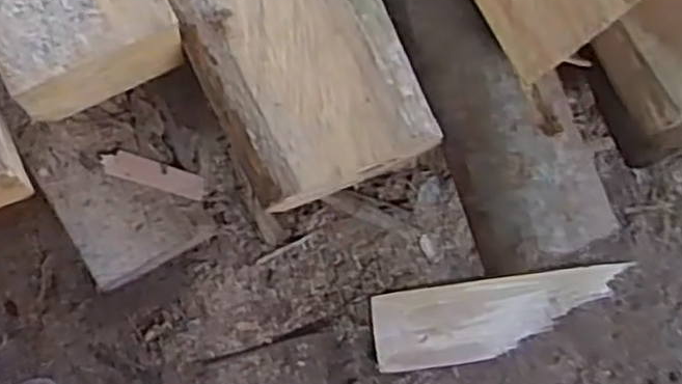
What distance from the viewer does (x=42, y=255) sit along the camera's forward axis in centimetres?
140.7

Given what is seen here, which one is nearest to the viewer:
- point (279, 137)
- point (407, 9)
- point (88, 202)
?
point (279, 137)

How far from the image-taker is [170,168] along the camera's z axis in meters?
1.17

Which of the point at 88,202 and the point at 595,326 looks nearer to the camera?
the point at 88,202

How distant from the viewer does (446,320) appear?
133.3 centimetres

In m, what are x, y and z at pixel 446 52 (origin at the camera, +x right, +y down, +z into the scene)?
(0.132, -0.174, 0.973)

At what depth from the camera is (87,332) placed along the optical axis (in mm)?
1401

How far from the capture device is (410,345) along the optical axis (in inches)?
52.74

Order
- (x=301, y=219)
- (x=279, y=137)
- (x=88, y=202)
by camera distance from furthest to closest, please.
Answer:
(x=301, y=219) > (x=88, y=202) > (x=279, y=137)

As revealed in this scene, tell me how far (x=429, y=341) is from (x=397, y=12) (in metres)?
0.59

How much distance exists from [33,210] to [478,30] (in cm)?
88.9

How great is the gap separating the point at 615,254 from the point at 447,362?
344 millimetres

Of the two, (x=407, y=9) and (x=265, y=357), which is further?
(x=265, y=357)

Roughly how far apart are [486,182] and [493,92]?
0.11m

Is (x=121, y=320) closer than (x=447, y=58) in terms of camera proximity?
No

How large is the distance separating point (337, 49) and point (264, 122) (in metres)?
0.12

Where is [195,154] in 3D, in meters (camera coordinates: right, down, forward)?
(-0.227, -0.059, 1.208)

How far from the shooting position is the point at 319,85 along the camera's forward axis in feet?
2.88

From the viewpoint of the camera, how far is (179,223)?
1152 mm

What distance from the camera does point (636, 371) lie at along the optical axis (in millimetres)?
1362

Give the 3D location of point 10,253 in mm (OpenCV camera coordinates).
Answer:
(-606, 113, 1405)

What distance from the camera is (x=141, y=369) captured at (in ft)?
4.54

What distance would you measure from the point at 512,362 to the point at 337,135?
668 millimetres
